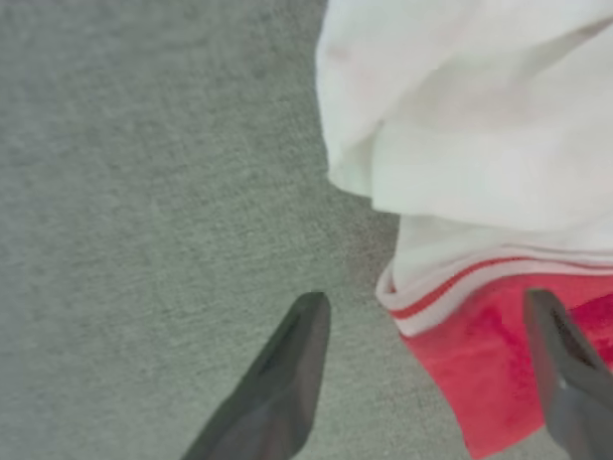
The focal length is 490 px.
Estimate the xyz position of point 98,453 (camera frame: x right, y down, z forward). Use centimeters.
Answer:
(-6.7, 7.4, 18.1)

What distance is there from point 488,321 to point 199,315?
82mm

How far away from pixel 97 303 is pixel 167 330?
0.02 metres

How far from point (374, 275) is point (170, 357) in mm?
66

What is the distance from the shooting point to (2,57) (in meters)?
0.13

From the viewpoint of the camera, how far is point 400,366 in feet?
0.48

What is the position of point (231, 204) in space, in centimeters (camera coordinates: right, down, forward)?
(-1.8, -0.7, 13.5)

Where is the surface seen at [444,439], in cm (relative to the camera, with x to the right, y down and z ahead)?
(4.5, 7.1, 15.9)

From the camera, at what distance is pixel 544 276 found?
11.4 cm

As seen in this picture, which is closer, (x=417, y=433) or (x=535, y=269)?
(x=535, y=269)

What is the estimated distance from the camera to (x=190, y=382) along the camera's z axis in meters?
0.16

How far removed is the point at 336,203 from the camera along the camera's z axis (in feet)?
0.42

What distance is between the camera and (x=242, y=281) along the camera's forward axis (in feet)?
0.47

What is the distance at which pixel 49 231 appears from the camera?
0.15 metres

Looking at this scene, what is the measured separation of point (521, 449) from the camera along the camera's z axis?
0.511 ft

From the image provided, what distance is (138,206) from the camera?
140mm

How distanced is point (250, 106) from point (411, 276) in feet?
0.19

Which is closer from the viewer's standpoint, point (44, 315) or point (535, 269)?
point (535, 269)

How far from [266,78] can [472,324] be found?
0.08 meters

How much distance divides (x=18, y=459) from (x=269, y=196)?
0.13 meters
